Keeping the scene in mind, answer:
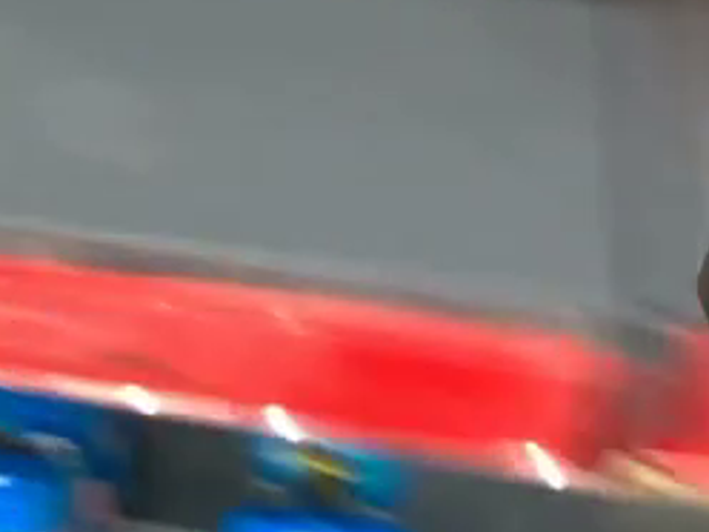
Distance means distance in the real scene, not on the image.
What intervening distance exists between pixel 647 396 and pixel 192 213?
0.126 m

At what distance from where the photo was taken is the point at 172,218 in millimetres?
250

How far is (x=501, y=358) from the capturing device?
0.790ft

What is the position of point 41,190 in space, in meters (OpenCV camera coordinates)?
(-0.085, -0.021, 0.253)

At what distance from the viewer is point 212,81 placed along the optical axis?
0.935 ft

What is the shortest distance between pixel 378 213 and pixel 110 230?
7.2 cm

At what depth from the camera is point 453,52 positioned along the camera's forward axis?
0.987 feet

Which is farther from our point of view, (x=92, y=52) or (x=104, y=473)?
(x=104, y=473)

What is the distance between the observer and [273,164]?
0.265 m

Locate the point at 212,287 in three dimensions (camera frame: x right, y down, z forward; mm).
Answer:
(-36, 6, 240)

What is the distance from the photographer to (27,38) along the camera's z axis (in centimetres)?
29.2

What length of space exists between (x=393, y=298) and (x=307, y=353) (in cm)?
2.6

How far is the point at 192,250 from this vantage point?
0.244m

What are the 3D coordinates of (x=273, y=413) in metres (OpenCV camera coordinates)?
(-0.022, 0.040, 0.251)

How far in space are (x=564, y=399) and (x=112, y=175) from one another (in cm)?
13.4

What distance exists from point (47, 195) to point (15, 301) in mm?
31

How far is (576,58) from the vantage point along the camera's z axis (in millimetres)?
302

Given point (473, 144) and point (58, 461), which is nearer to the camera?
point (473, 144)

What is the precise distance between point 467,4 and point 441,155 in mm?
72

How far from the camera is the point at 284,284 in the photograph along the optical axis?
24.2 cm
